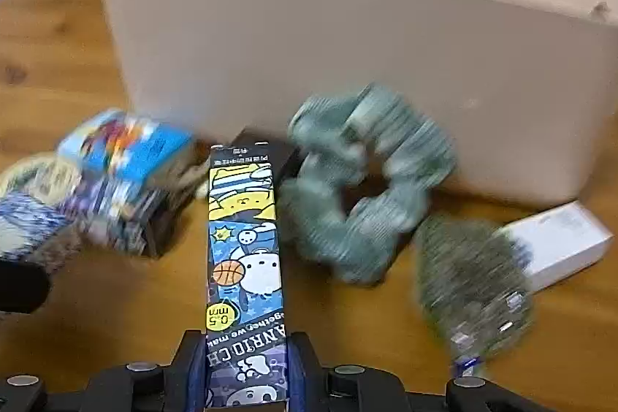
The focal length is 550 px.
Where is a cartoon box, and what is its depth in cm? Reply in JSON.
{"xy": [245, 304], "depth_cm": 14.2}
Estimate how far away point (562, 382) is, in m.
0.190
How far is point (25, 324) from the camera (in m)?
0.227
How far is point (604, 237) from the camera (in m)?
0.224
